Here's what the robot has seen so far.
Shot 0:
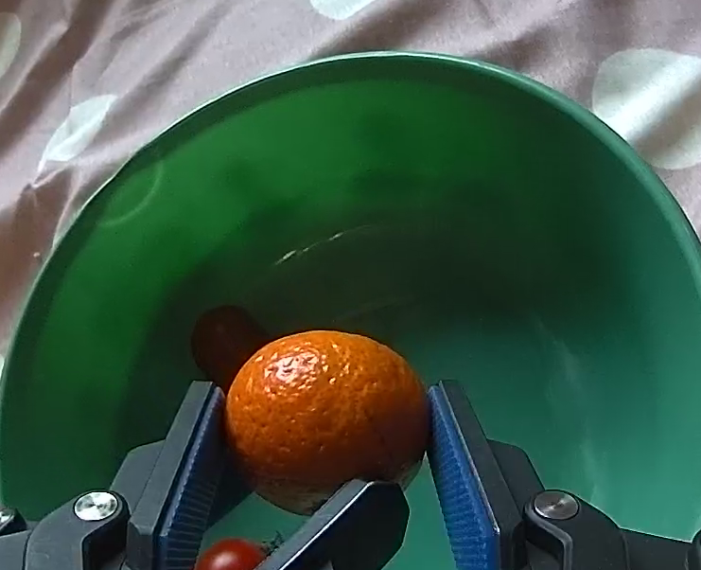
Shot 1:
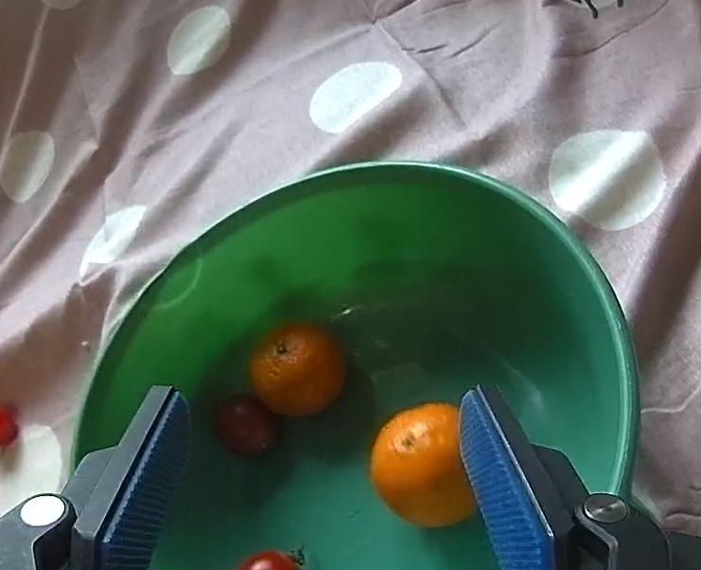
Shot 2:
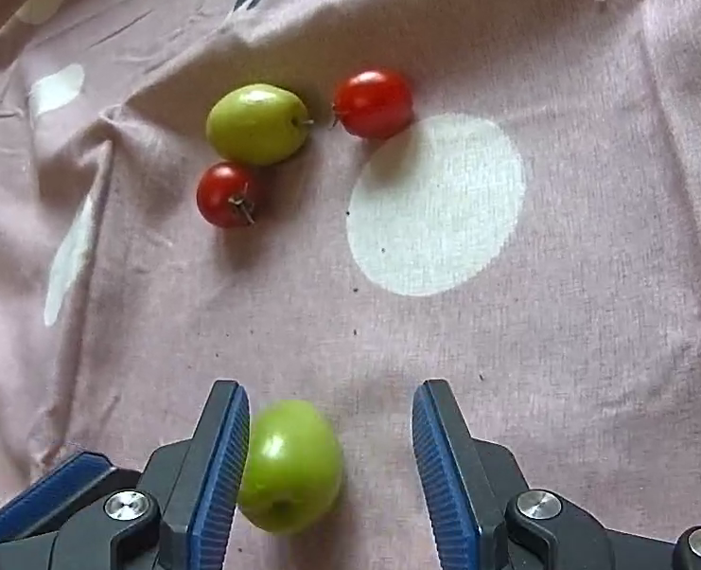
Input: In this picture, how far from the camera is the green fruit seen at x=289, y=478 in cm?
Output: about 15.7 centimetres
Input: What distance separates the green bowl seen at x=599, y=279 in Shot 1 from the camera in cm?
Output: about 16.0 centimetres
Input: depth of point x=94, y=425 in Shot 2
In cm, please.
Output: about 22.9 centimetres
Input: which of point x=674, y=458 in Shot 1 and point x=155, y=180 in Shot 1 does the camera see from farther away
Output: point x=155, y=180 in Shot 1
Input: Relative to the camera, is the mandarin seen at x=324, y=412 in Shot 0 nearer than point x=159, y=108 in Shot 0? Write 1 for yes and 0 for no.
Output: 1
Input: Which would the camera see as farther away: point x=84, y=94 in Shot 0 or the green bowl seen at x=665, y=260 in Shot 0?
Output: point x=84, y=94 in Shot 0
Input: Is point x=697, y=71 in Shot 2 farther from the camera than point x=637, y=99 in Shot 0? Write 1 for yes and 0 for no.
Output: 0
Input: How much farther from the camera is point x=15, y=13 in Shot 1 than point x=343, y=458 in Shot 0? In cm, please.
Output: 36.6 centimetres
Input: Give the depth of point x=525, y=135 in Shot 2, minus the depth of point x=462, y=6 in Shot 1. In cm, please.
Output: -20.1 centimetres
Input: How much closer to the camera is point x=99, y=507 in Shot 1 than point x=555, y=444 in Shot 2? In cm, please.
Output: 7.0 centimetres
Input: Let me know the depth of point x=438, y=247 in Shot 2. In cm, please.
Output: about 19.3 centimetres
